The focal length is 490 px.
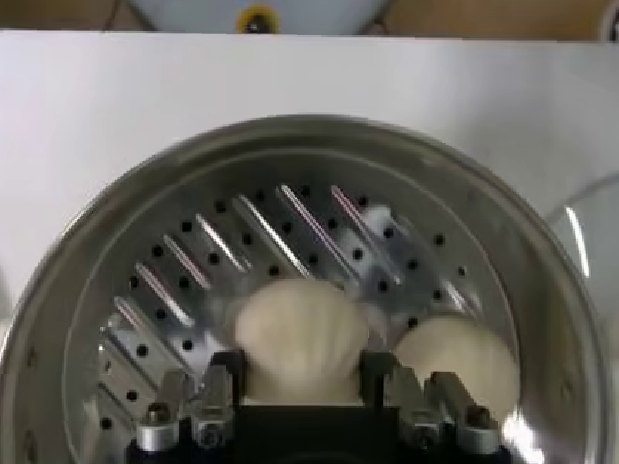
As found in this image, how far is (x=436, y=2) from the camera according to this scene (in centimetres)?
121.9

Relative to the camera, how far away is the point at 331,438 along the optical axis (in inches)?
5.90

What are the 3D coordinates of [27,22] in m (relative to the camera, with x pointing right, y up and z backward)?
(-0.662, 0.490, -1.117)

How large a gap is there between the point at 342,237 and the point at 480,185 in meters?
0.089

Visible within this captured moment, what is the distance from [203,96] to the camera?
0.434 metres

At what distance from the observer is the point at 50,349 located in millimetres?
247

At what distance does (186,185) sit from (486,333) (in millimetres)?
193

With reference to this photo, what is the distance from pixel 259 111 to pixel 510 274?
255 mm

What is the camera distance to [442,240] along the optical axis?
0.310 metres

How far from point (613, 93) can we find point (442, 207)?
30.8 cm

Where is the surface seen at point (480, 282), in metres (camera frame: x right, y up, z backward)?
(0.106, -0.032, -0.311)

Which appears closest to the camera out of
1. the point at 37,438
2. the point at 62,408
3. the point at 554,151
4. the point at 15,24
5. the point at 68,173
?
the point at 37,438

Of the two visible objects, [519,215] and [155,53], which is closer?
[519,215]

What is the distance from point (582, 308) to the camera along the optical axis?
244 mm

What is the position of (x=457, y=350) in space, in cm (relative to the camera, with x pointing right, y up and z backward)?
(8.1, -6.6, -27.2)

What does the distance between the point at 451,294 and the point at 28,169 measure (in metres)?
0.360

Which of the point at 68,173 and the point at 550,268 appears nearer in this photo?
the point at 550,268

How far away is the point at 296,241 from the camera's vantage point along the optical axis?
0.967ft

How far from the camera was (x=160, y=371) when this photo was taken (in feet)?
0.942

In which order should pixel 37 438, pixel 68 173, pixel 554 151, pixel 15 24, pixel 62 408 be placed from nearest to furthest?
pixel 37 438
pixel 62 408
pixel 68 173
pixel 554 151
pixel 15 24

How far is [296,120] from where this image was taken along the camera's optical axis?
22.3 cm

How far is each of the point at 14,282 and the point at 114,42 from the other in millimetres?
228

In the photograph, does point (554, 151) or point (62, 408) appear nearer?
point (62, 408)
